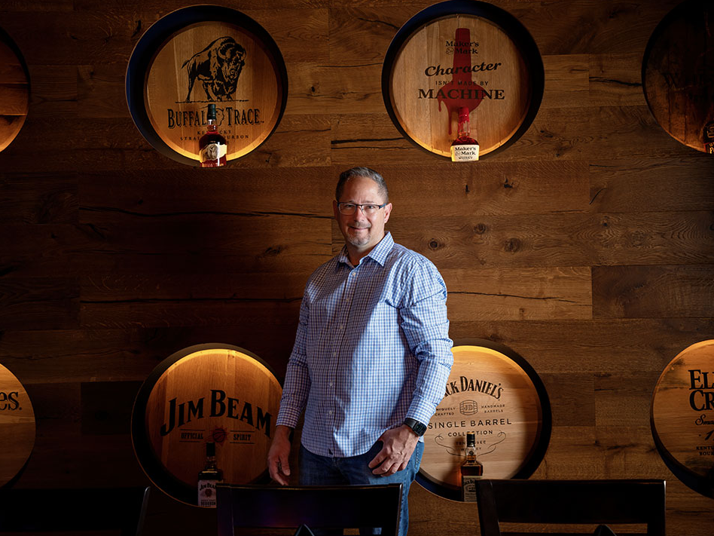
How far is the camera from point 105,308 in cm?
236

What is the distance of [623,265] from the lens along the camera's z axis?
234 cm

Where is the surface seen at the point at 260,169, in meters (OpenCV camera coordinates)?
(-0.41, -0.42, 2.36)

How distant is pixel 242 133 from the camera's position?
2.42 meters

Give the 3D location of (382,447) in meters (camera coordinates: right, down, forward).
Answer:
(0.08, 0.54, 1.68)

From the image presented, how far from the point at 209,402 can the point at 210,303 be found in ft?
1.41

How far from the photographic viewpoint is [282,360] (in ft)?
7.73

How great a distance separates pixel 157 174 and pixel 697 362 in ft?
7.94

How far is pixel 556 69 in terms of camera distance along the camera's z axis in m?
2.35

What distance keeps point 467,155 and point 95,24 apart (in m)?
1.68

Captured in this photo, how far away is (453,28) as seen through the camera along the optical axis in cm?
240

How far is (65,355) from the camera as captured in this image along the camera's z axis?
236 centimetres

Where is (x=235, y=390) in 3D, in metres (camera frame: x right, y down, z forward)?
(-0.52, 0.52, 2.39)

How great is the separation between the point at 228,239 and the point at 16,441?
127cm

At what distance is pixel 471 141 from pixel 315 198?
0.69 meters

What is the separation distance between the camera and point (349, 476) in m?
1.74

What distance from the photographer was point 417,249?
2.34 metres

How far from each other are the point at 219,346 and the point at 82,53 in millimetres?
1386
